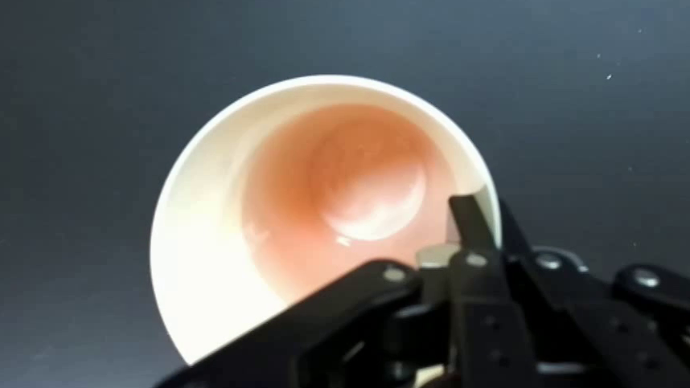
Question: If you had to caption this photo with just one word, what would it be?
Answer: Grasping

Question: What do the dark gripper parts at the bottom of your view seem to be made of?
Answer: Black plastic or metal

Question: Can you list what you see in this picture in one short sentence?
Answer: I see a pale cup with a pinkish-orange inside, a dark surface, and part of a black gripper.

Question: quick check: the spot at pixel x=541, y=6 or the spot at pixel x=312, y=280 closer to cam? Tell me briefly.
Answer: Looks like the spot at pixel x=312, y=280.

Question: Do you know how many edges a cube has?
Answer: Twelve edges

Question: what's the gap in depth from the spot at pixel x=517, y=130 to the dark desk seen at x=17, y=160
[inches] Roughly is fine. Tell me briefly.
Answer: About 2 inches.

